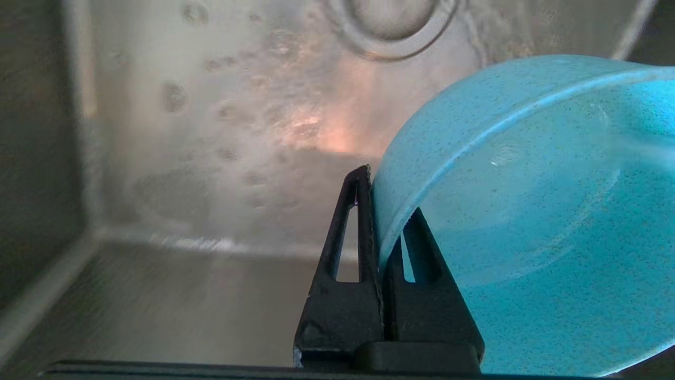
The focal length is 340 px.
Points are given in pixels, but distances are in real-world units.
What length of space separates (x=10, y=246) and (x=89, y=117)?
0.13 metres

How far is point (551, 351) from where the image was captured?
0.14 metres

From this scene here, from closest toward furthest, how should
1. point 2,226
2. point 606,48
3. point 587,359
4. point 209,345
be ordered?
point 587,359
point 2,226
point 209,345
point 606,48

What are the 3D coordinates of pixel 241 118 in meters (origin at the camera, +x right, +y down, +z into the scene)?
(-0.095, -0.073, 0.334)

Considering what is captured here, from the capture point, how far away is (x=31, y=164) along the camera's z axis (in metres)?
0.23

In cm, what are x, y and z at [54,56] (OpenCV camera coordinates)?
(-19.9, -9.6, 23.9)

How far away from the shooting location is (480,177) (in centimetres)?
14.8

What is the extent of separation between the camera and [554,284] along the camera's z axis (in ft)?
0.50

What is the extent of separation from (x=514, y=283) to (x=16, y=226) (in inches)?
11.66

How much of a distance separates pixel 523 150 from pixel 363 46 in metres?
0.23

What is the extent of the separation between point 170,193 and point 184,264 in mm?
73

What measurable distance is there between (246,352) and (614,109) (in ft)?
0.94

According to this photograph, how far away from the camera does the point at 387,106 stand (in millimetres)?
358

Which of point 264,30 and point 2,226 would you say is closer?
point 2,226

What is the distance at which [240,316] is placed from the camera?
12.11 inches

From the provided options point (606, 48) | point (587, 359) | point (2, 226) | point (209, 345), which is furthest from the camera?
point (606, 48)

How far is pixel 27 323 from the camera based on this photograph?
0.788 feet

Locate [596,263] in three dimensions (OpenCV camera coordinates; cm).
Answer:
(10.9, 2.9, 14.4)

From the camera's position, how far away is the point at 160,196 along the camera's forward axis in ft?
1.13

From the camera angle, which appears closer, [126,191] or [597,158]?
[597,158]

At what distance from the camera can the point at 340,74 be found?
1.100 ft

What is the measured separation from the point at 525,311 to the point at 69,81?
341 mm

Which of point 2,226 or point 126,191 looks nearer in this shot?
point 2,226
